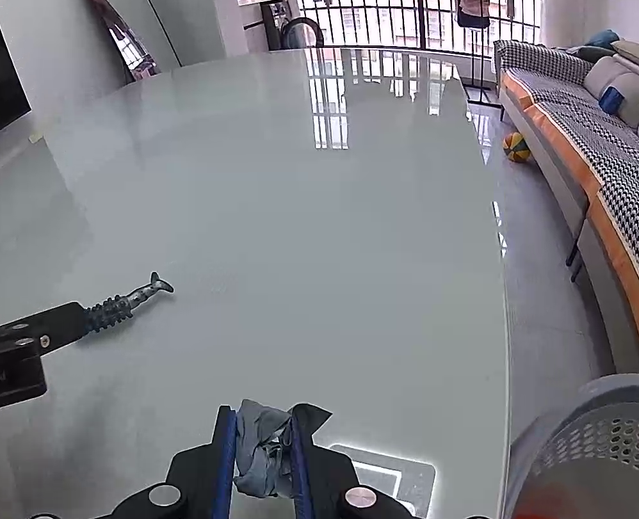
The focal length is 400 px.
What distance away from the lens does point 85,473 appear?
0.480ft

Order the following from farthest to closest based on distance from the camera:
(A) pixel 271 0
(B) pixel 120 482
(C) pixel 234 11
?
(A) pixel 271 0
(C) pixel 234 11
(B) pixel 120 482

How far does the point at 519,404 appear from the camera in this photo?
0.91m

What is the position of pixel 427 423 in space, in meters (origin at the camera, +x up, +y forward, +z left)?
(-0.072, 0.165, -0.052)

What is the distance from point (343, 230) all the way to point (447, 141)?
7.97 inches

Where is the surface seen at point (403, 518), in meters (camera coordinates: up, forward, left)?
(-0.050, 0.065, -0.019)

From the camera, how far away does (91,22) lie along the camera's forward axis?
153.0 cm

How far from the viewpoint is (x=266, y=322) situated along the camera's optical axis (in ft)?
0.72

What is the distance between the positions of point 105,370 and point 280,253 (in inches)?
5.36

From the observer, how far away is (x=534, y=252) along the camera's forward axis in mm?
1380

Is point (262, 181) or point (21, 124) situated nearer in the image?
point (262, 181)

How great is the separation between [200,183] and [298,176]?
0.09 meters

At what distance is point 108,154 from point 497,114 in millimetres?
2777

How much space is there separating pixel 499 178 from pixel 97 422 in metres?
2.01

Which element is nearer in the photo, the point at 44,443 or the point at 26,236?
the point at 44,443

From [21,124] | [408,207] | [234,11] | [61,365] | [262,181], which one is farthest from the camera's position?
[234,11]

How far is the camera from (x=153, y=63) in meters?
1.98

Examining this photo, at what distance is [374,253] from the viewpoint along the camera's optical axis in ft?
0.85

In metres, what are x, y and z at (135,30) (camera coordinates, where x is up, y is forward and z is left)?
(1.378, 1.809, 0.963)

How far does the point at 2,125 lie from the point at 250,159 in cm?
144.4

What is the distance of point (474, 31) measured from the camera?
2853 mm

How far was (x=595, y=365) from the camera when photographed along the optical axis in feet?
3.19

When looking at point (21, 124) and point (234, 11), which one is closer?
point (21, 124)
